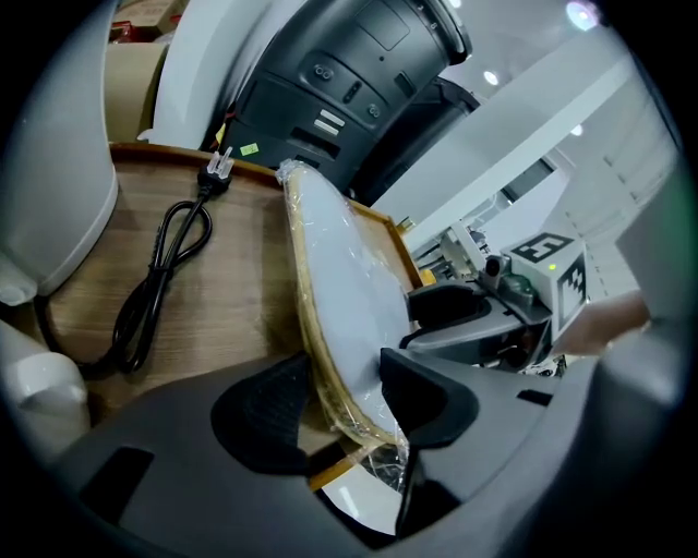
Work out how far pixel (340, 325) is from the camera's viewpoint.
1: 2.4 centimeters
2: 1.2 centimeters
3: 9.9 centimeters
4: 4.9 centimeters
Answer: 3
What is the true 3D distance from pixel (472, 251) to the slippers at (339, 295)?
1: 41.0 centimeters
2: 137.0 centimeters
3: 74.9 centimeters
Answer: 3
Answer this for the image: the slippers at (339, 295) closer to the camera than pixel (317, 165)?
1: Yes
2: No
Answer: 1
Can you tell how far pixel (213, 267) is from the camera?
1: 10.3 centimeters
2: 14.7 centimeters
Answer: 1
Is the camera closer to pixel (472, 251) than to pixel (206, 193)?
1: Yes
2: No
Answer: 2
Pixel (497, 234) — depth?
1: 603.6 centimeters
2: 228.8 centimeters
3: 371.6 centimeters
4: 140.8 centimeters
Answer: 3
